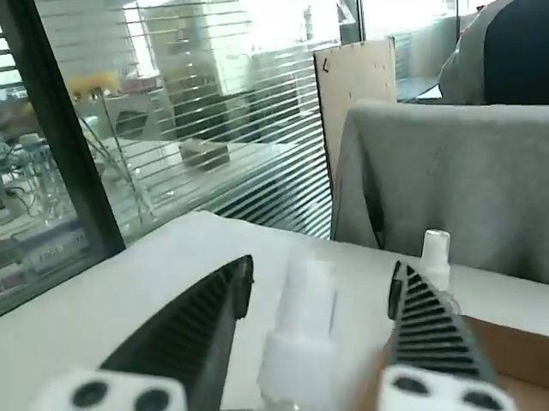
The distance from the camera to the spot at pixel (149, 50) comes out to 77.3 cm.
Looking at the spot at pixel (203, 40) and the spot at pixel (442, 253), the camera sits closer to the spot at pixel (442, 253).
The spot at pixel (368, 265) lies at roughly 48.7 cm from the camera.
The spot at pixel (130, 50) lies at roughly 74.6 cm from the camera.
